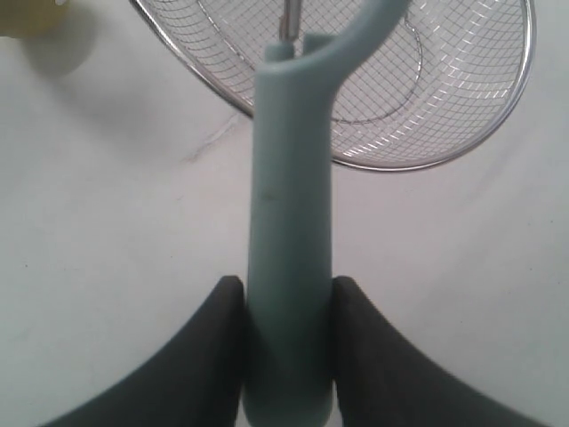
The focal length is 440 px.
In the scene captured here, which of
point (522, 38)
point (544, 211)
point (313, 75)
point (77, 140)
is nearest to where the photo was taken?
point (313, 75)

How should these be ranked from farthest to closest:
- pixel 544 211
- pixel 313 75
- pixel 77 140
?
pixel 544 211 > pixel 77 140 > pixel 313 75

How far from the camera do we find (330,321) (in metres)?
0.106

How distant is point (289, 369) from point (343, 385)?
0.012 meters

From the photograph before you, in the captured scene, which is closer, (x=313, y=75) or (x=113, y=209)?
(x=313, y=75)

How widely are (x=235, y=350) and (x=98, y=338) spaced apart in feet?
0.708

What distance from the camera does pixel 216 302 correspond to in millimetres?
100

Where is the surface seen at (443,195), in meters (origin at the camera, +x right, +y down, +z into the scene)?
(0.115, 0.001, 0.316)

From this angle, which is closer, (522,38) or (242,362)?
(242,362)

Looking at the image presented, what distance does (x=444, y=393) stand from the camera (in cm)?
6.6

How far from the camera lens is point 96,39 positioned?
0.301 m

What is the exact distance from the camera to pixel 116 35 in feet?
0.995

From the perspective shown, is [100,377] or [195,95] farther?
[195,95]

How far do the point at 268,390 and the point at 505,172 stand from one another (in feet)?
0.936

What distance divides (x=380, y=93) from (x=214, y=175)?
0.132 meters

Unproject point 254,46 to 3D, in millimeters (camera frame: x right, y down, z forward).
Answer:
(-21, -105, 313)

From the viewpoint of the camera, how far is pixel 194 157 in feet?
0.981

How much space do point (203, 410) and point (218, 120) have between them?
25.6 centimetres

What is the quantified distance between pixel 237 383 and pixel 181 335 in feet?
0.082

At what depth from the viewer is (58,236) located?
28.2cm

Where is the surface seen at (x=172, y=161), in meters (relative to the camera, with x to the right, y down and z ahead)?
(-0.076, -0.022, 0.297)

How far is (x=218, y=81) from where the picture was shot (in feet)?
0.789

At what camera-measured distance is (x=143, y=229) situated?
28.9 cm
